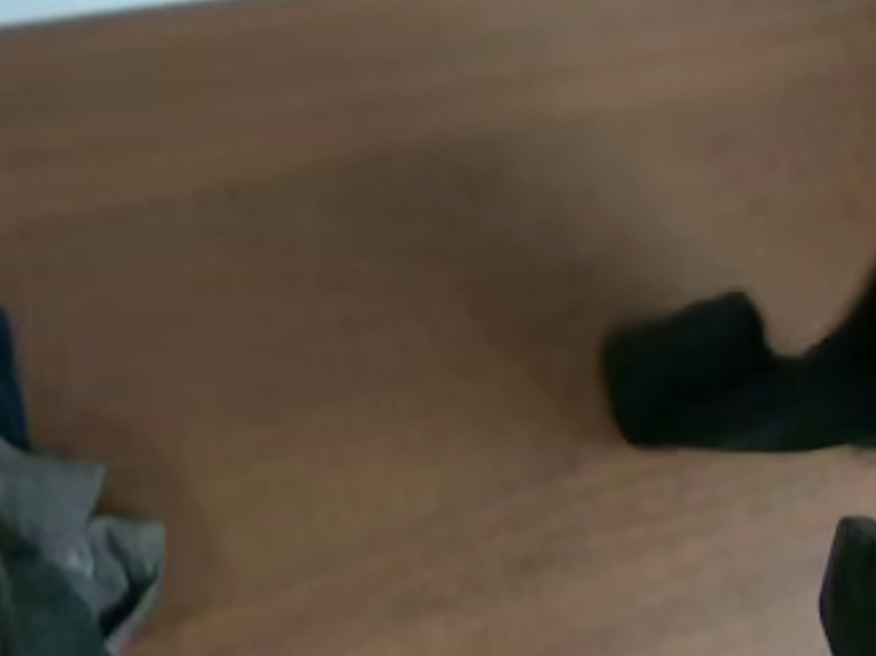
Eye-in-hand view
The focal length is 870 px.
Operator: How far is the grey garment at [36, 488] from my fingertips?
A) 36.2 cm
B) 68.7 cm
Robot: A
